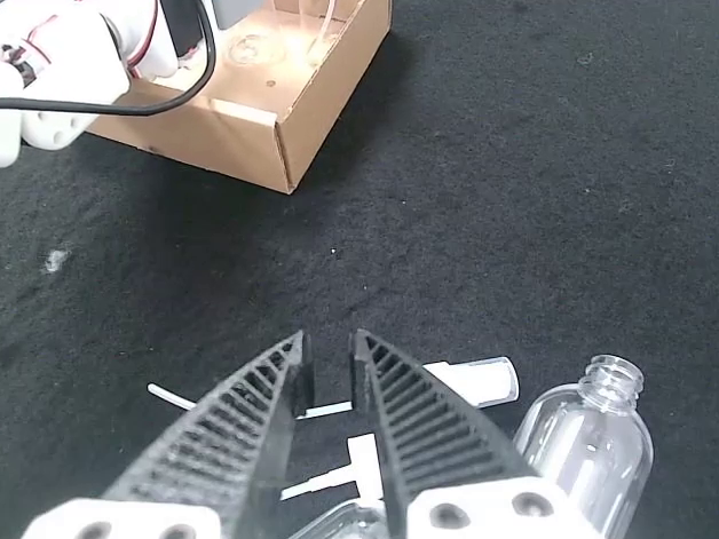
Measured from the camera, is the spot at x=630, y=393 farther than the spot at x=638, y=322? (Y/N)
N

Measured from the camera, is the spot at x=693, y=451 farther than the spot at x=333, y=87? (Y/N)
N

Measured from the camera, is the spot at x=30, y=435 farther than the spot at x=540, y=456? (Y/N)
Y

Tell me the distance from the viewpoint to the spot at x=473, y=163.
27.8cm

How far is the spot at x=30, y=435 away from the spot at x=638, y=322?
26.6cm

